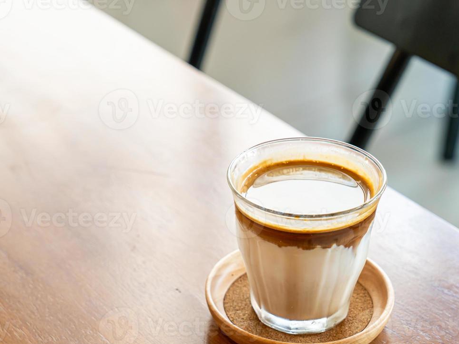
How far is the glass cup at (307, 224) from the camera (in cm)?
90.2
